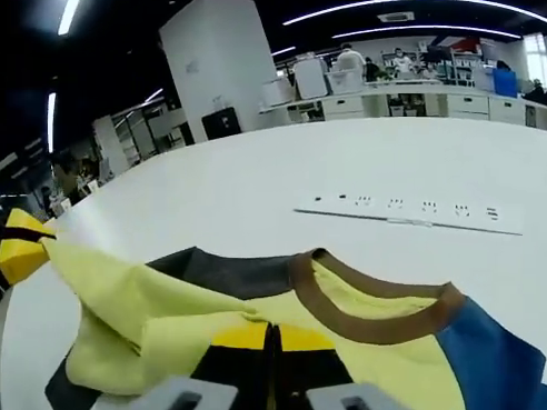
The spot at (x=388, y=101) has a depth from the camera of 3.79 m.
The direct distance between the spot at (x=162, y=145) and the white pillar at pixel (x=217, y=69) works out to 3.89 m.
Of the brown collar at pixel (x=373, y=308) and the yellow garment at pixel (x=389, y=358), the one with the larger depth is the brown collar.
From the viewpoint, the white pillar at pixel (x=217, y=69) is farther than the white table at pixel (x=267, y=191) by approximately 1.93 m.
The camera sees the spot at (x=162, y=145) at a depth of 5.50 m.
Of the spot at (x=321, y=100) and the spot at (x=399, y=183), the one nearer the lens is the spot at (x=399, y=183).
The image puts the spot at (x=222, y=55) at a depth of 2.24 m.
The camera is separated from the spot at (x=399, y=92) by 1.67 m.
